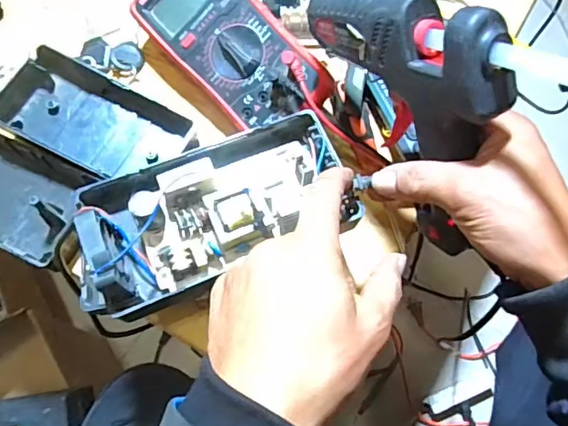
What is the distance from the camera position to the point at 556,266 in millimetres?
274

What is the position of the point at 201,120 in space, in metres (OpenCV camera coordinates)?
(-0.072, -0.082, 0.470)

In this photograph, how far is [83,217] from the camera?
0.320 metres

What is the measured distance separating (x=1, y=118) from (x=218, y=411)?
0.333 meters

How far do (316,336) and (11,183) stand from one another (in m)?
0.333

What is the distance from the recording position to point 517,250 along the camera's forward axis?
0.916 feet

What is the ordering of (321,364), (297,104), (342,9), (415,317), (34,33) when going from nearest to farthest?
1. (321,364)
2. (342,9)
3. (297,104)
4. (34,33)
5. (415,317)

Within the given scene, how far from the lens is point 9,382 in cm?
69.0

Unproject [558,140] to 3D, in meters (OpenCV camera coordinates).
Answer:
(0.594, -0.157, 1.087)

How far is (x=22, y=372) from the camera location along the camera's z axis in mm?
686

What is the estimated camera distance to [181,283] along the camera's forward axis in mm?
348

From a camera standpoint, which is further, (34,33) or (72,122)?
(34,33)

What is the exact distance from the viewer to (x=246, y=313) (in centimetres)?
26.4

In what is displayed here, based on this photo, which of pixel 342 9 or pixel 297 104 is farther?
pixel 297 104

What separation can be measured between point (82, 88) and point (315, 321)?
1.094 feet

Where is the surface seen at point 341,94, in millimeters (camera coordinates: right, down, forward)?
(50, -104, 454)

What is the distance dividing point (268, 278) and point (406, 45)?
0.154 m

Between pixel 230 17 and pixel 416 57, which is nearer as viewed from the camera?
pixel 416 57

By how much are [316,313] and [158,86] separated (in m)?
0.315

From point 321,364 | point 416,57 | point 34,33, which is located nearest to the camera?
point 321,364

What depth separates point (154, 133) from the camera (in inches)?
18.27

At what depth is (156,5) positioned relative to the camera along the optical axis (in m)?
0.458

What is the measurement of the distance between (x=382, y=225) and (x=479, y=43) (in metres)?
0.209
